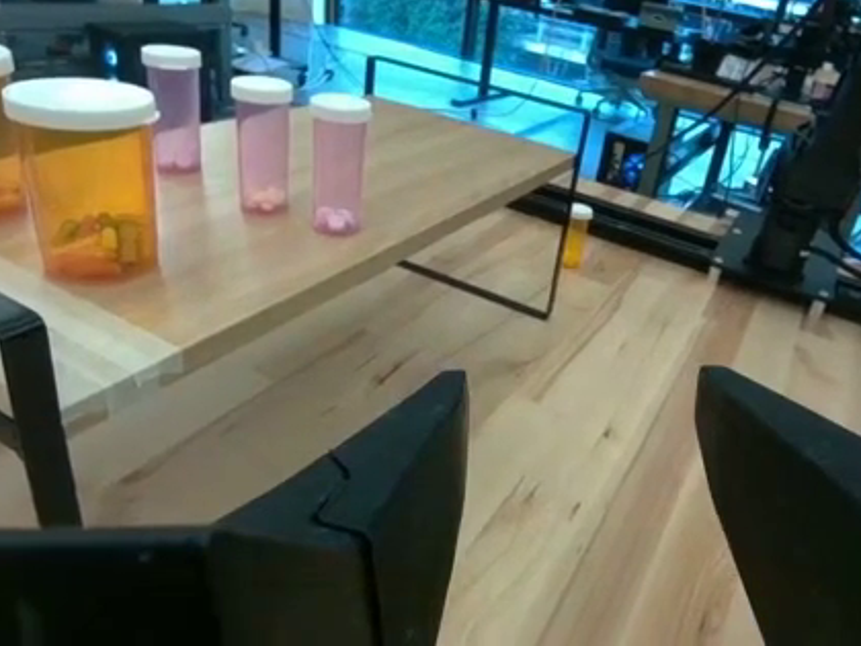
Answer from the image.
Q: If this photo were mirrored by mistake, on which side of the small pink translucent pill bottle @ <343, 111> would the small orange bottle @ <85, 119> appear, right or left?
A. right B. left
A: A. right
Q: Slicing the image top to bottom at a point between the small orange bottle @ <85, 119> and the small pink translucent pill bottle @ <343, 111>, would the small pink translucent pill bottle @ <343, 111> be in the left or right half?
A. left B. right
A: B. right
